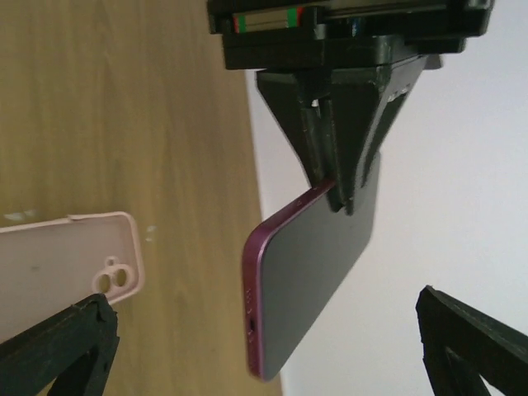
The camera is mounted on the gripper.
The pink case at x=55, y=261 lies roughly 21.3cm from the fingertips.
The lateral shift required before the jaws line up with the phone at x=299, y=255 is 1.4cm right.
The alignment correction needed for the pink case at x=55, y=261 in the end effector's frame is 15.7cm left and 7.6cm down.
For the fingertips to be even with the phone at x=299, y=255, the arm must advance 3.7cm.
